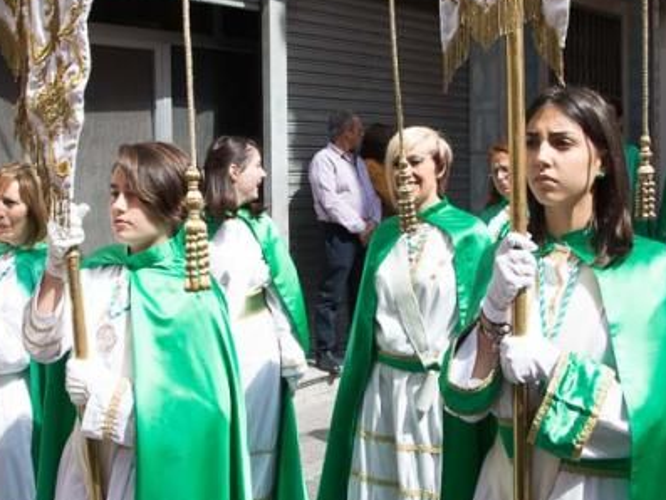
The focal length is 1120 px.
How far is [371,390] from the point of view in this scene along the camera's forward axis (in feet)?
15.4

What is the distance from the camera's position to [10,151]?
6796 mm

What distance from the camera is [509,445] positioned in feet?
8.83

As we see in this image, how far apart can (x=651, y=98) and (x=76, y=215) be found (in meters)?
12.1

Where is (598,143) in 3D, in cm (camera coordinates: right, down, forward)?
(64, -26, 272)

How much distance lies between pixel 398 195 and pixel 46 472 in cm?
194

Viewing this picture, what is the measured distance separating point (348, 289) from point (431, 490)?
423 centimetres

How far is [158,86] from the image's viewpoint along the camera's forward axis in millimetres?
7975

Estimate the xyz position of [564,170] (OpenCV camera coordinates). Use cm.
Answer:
(56, -19, 271)

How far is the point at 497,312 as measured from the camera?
8.60 feet

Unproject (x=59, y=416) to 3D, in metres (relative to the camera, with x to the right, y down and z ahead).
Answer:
(-0.78, 0.47, 3.18)

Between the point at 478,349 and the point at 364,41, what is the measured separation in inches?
287

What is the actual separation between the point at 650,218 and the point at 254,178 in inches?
105

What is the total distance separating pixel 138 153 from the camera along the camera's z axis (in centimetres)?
318

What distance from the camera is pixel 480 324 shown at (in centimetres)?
275

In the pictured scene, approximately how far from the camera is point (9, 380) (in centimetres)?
389

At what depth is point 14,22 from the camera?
3.48 metres
